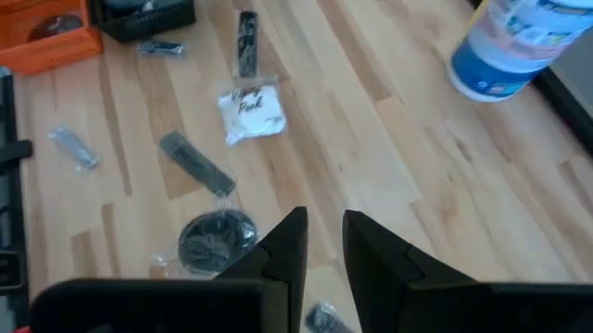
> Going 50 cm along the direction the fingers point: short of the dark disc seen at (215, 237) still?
no
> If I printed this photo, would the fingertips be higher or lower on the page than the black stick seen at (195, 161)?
lower
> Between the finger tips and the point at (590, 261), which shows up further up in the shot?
the finger tips
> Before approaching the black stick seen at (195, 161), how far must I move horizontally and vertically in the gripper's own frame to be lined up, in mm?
left: 149 mm, then down: 80 mm
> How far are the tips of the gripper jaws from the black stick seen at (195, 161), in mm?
336 mm
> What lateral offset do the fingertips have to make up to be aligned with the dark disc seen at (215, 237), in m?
left: 0.111 m
